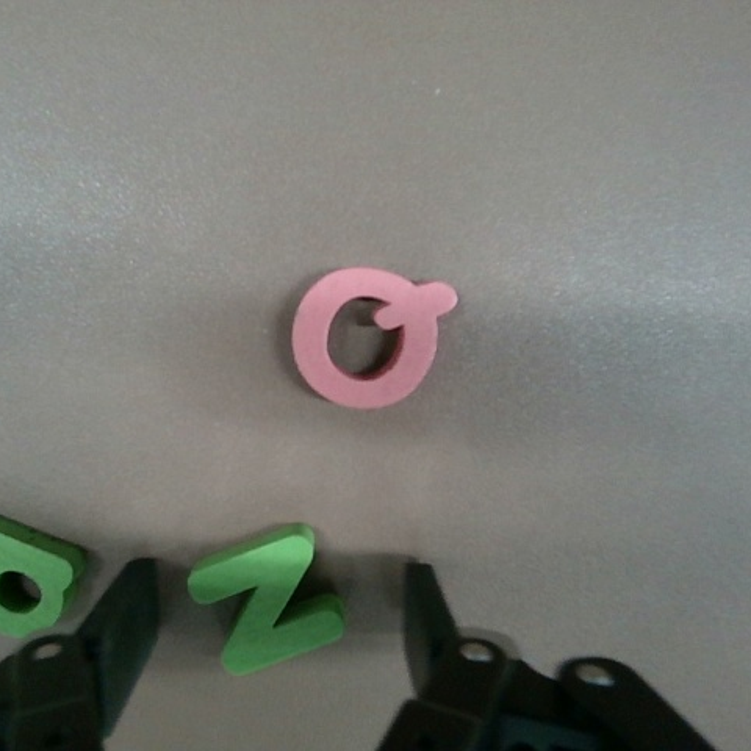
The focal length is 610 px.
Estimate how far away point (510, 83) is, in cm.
13.8
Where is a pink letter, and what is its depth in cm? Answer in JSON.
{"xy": [410, 309], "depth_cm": 13.7}
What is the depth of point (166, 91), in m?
0.14
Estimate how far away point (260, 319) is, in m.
0.14
